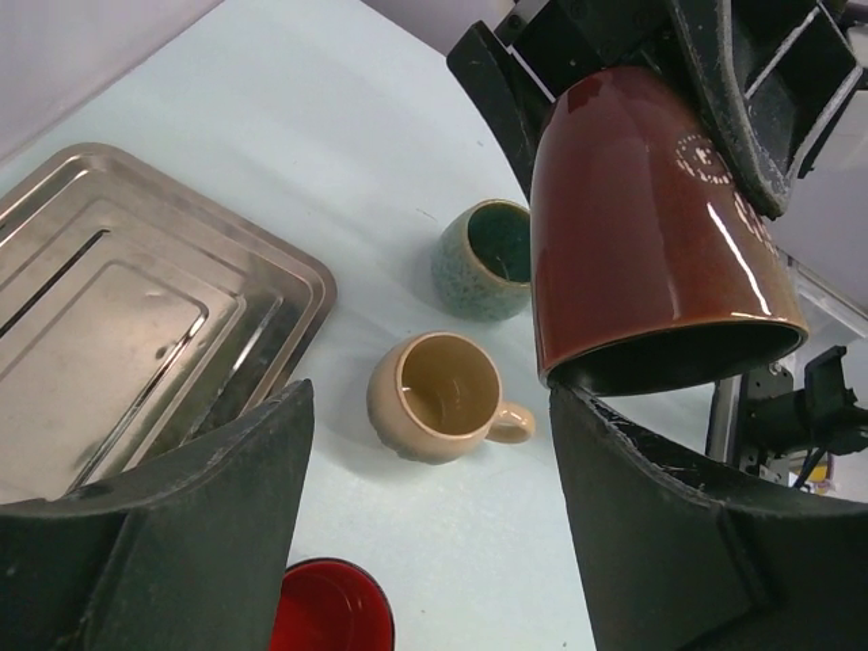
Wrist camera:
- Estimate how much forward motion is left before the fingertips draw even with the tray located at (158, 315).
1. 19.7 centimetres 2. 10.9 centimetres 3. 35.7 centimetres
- 1. 19.7 centimetres
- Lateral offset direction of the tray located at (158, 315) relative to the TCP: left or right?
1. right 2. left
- 2. left
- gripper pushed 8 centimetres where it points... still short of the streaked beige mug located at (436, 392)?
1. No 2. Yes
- 2. Yes
